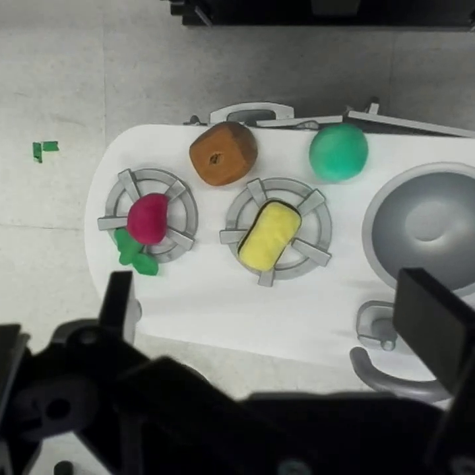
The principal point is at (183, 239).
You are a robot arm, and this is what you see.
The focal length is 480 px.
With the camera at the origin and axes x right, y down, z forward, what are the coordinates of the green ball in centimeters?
(17.6, -9.9, 54.9)
